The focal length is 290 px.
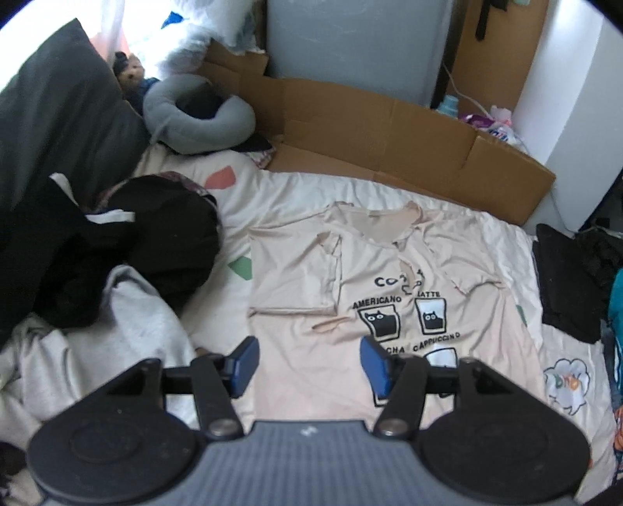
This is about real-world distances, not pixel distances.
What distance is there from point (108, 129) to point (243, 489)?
2.385 ft

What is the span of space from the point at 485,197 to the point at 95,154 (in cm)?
96.3

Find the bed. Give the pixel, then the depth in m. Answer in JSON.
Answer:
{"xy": [280, 195], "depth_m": 0.633}

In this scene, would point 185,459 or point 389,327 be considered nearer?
point 185,459

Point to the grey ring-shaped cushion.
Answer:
[199, 113]

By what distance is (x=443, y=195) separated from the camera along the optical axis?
0.72m

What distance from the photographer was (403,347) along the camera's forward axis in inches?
17.53

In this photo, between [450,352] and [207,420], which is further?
[450,352]

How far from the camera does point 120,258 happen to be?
38.2 centimetres

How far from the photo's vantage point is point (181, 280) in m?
0.43

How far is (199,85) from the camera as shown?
2.046ft

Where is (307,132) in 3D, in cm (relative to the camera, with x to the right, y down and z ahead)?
(-1.1, -40.5, 76.9)

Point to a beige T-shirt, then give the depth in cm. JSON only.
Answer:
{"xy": [343, 288], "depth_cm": 50.7}

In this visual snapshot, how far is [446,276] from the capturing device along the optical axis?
536mm

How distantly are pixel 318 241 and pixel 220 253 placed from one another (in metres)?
0.20

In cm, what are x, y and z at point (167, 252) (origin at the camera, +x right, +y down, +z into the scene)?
(-23.0, -3.1, 41.9)

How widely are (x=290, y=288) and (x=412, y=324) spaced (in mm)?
223

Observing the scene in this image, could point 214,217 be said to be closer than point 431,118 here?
Yes

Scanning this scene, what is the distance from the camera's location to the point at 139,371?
7.9cm

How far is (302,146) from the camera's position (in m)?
0.81

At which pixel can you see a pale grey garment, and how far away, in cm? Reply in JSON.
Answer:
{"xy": [97, 350], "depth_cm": 33.1}
